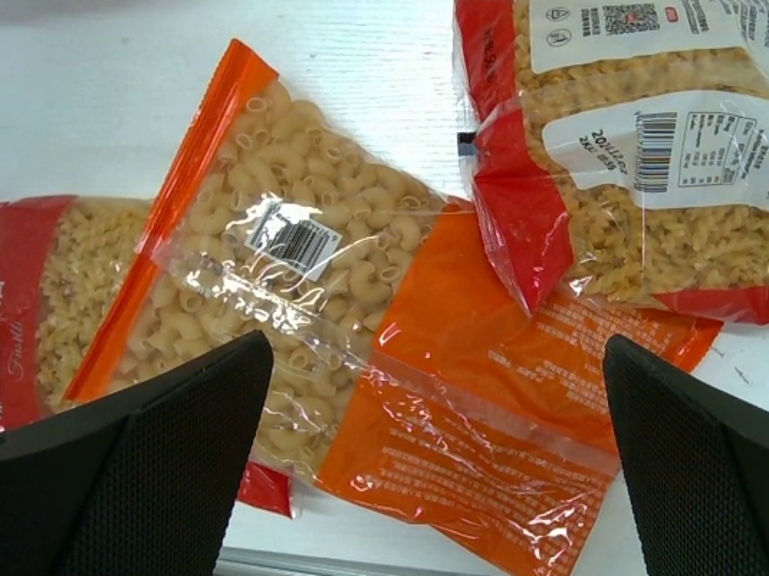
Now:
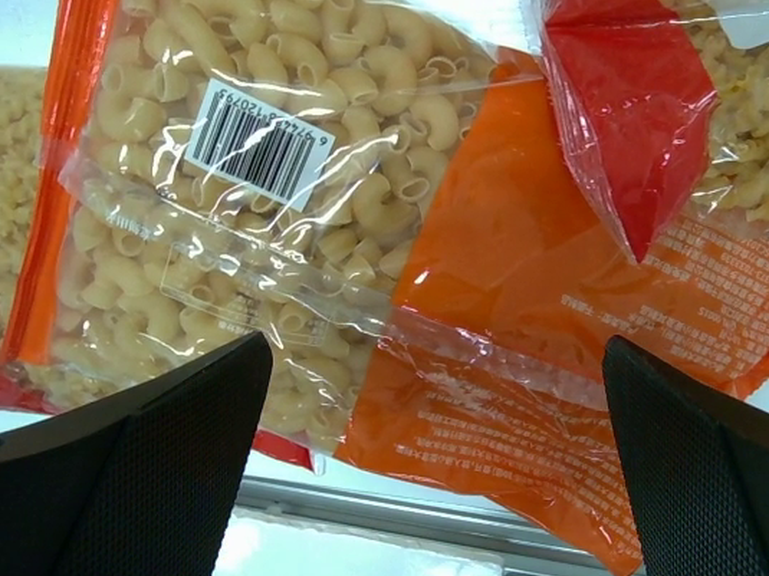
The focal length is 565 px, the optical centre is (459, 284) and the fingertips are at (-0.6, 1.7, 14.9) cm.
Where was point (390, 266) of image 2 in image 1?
[370, 323]
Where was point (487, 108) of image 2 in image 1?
[439, 227]
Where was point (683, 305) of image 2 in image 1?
[573, 361]
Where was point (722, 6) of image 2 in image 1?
[571, 168]
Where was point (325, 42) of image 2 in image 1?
[339, 182]
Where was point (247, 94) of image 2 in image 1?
[289, 208]
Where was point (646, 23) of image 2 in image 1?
[531, 177]
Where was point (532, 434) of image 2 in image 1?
[470, 471]
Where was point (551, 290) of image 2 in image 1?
[480, 347]
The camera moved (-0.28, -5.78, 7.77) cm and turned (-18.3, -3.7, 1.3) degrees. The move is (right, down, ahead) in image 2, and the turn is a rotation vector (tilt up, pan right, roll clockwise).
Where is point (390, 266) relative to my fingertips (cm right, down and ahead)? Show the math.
In image 1: (370, 323)
Lens distortion: small
With the camera's turn undone = (370, 323) rotated by (18.3, 3.7, -1.3) degrees = (404, 142)
Parallax in y = 142 - 266 = -124 px
Pixels from centre = 142 - 284 = -142 px
Depth = (focal length · move down - pixels from centre · move ahead) / parallax = (565 · (-5.78) - (-142) · 7.77) / (-124) = (-3265.7 - (-1103.34)) / (-124) = -2162.36 / (-124) = 17.4 cm
Right of the camera = (x - centre x) · depth / focal length = (390 - 459) · 17.4 / 565 = -2.1 cm
Down from the camera = (y - centre y) · depth / focal length = (266 - 284) · 17.4 / 565 = -0.6 cm
From the fingertips = (right, down, depth) - fingertips = (-2.1, -0.6, 17.4) - (-0.6, 1.7, 14.9) = (-1.5, -2.3, 2.5) cm
If I closed now, would that point be between the fingertips? no
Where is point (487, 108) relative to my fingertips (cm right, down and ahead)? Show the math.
In image 1: (439, 227)
Lens distortion: small
With the camera's turn undone = (439, 227) rotated by (18.3, 3.7, -1.3) degrees = (472, 32)
Parallax in y = 32 - 108 = -76 px
Pixels from centre = 32 - 284 = -252 px
Depth = (focal length · move down - pixels from centre · move ahead) / parallax = (565 · (-5.78) - (-252) · 7.77) / (-76) = (-3265.7 - (-1958.04)) / (-76) = -1307.66 / (-76) = 17.2 cm
Right of the camera = (x - centre x) · depth / focal length = (487 - 459) · 17.2 / 565 = 0.9 cm
Down from the camera = (y - centre y) · depth / focal length = (108 - 284) · 17.2 / 565 = -5.4 cm
From the fingertips = (right, down, depth) - fingertips = (0.9, -5.4, 17.2) - (-0.6, 1.7, 14.9) = (1.5, -7.1, 2.3) cm
If I closed now, would that point be between the fingertips? no
